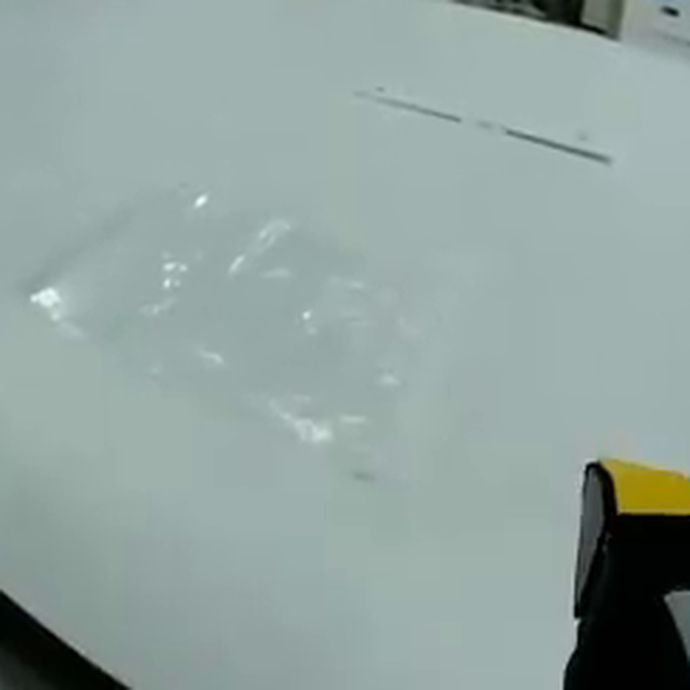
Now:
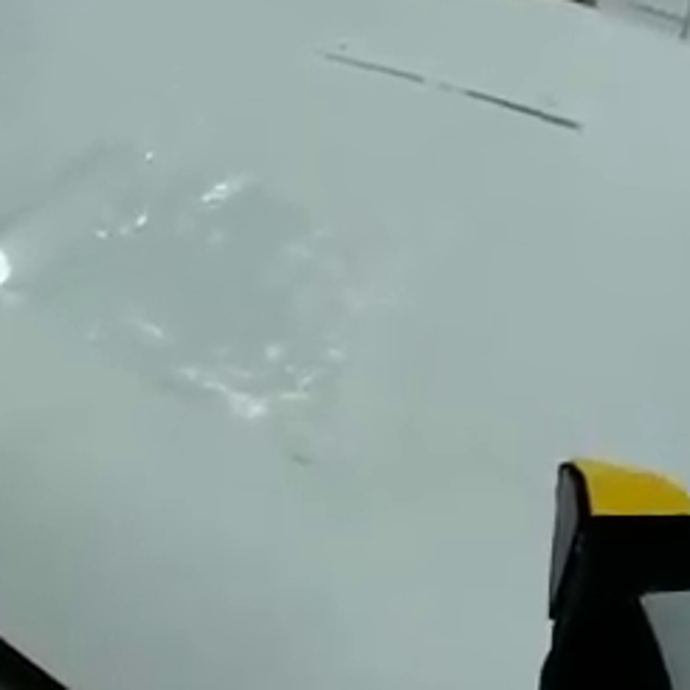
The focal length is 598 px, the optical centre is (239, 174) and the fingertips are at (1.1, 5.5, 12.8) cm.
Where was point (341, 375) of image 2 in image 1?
[392, 399]
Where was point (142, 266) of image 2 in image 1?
[194, 300]
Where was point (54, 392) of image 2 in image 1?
[112, 420]
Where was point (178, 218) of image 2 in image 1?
[229, 256]
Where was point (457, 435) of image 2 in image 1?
[497, 452]
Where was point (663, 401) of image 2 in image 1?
[689, 412]
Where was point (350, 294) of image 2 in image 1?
[397, 324]
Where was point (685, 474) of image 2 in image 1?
out of view
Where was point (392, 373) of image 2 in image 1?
[437, 396]
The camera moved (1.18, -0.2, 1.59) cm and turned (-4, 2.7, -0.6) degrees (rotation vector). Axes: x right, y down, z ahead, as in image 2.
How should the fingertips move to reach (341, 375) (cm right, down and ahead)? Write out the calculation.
Same point in image 1: (392, 399)
Lens distortion: too large to triangulate
Depth ≈ 28.0 cm
Right of the camera ≈ 5.0 cm
Down from the camera ≈ 9.9 cm
Offset = (right, down, depth) - fingertips = (5.0, 9.9, 28.0) - (1.1, 5.5, 12.8) = (3.9, 4.4, 15.2) cm
If I closed now, would that point be between the fingertips? no
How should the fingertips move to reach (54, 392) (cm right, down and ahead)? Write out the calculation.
Same point in image 1: (112, 420)
Lens distortion: too large to triangulate
Depth ≈ 26.2 cm
Right of the camera ≈ -8.8 cm
Down from the camera ≈ 10.4 cm
Offset = (right, down, depth) - fingertips = (-8.8, 10.4, 26.2) - (1.1, 5.5, 12.8) = (-9.9, 4.9, 13.4) cm
If I closed now, would that point be between the fingertips? no
